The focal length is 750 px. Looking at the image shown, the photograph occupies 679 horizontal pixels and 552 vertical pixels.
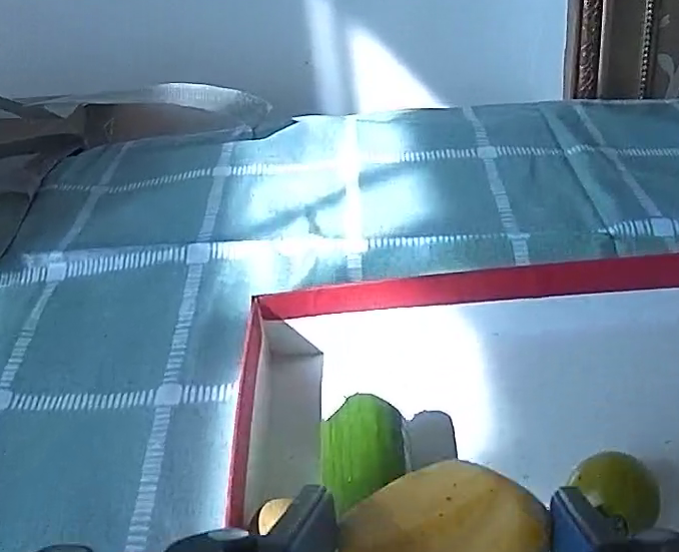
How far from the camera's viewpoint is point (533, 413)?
29.8 centimetres

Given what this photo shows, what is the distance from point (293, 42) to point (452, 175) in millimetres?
284

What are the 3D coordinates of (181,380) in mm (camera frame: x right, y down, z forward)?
(-74, 47, 340)

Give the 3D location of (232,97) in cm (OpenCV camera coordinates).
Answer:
(-7.6, -12.3, 50.6)

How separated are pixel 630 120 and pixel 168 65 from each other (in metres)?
0.422

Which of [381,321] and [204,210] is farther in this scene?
[204,210]

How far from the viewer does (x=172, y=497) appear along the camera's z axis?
0.283 m

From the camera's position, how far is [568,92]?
603 millimetres

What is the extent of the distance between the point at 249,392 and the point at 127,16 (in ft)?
1.595

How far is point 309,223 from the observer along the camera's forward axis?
43.5cm

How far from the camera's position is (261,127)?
54.5 centimetres

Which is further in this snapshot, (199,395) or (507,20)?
(507,20)

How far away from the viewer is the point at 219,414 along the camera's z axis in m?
0.320

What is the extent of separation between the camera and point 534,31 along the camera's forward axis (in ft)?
2.112

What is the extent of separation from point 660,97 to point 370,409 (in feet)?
1.618

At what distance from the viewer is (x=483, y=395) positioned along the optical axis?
31.0 cm

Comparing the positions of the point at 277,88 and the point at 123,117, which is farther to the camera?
the point at 277,88
